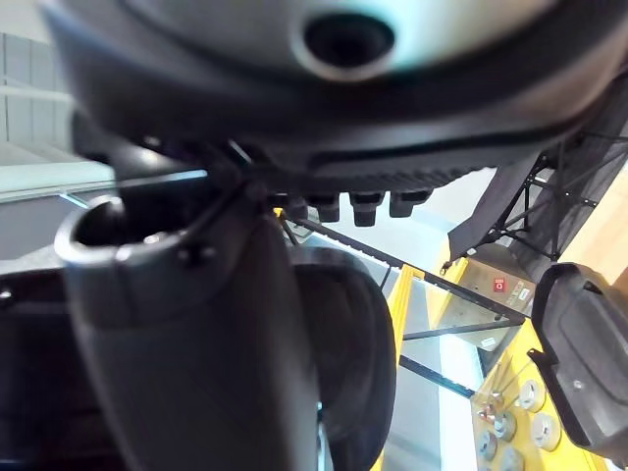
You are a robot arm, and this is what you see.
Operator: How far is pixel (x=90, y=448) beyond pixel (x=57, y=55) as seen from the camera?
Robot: 4.1 cm
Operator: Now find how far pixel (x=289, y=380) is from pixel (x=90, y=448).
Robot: 7.4 cm
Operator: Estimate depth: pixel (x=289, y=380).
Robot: 7.0 cm
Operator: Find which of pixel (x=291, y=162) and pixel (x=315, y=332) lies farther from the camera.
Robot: Pixel (x=315, y=332)
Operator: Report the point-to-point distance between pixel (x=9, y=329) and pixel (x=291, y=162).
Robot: 9.0 cm
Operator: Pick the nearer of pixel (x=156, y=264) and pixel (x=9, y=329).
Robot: Pixel (x=156, y=264)
